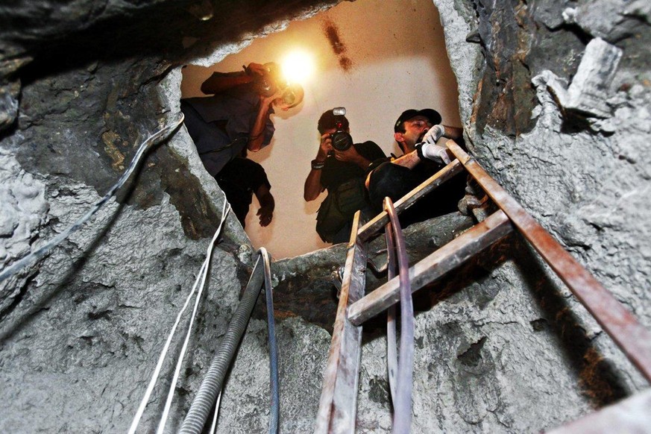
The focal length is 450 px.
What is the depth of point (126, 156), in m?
1.424
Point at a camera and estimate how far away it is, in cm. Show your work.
Location: (271, 82)
Endpoints: (244, 66), (294, 99)
Apparent span = √((294 - 244)² + (99 - 66)²) = 60 px
Actual span ≈ 31.2 cm
Distance = focal length · actual span / apparent span = 450 · 31.2 / 60 = 234.0 cm
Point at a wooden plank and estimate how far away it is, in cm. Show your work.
Location: (433, 266)
Endpoints: (348, 318), (508, 218)
Apparent span = √((508 - 348)² + (318 - 218)²) = 189 px
Actual span ≈ 47.3 cm
Distance = focal length · actual span / apparent span = 450 · 47.3 / 189 = 112.6 cm
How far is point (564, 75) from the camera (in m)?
1.119
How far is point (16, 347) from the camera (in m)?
1.318
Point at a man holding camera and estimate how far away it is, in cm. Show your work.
Location: (339, 176)
Endpoints: (335, 243), (342, 107)
Apparent span = √((342 - 335)² + (243 - 107)²) = 136 px
Actual span ≈ 91.5 cm
Distance = focal length · actual span / apparent span = 450 · 91.5 / 136 = 302.8 cm
